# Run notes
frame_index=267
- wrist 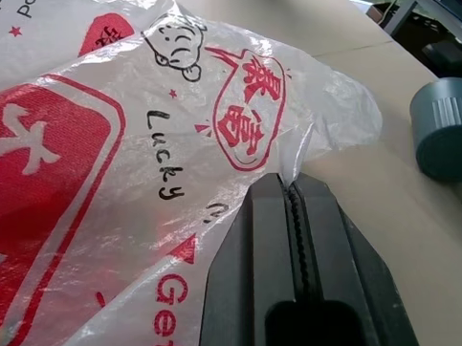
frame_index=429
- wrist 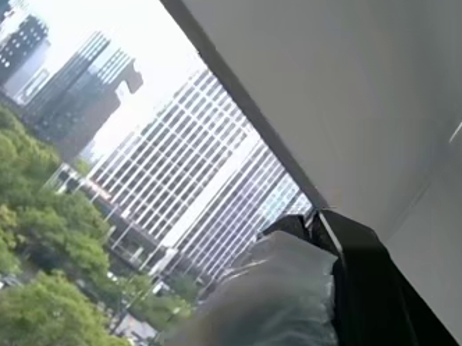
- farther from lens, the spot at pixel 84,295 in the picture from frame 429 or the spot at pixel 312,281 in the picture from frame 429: the spot at pixel 84,295 in the picture from frame 429
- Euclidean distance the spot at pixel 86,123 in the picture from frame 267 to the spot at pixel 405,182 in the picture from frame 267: 0.30 m
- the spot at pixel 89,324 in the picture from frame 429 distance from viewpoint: 1.06 m
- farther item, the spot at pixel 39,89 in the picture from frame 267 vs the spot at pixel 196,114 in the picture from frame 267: the spot at pixel 196,114 in the picture from frame 267
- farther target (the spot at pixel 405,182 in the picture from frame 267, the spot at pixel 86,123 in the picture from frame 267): the spot at pixel 405,182 in the picture from frame 267
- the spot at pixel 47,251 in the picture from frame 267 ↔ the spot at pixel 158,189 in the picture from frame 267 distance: 0.04 m
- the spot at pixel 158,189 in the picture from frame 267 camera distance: 0.13 m
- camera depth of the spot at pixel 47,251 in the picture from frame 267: 0.12 m
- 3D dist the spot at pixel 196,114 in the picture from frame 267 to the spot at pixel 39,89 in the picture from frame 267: 0.05 m
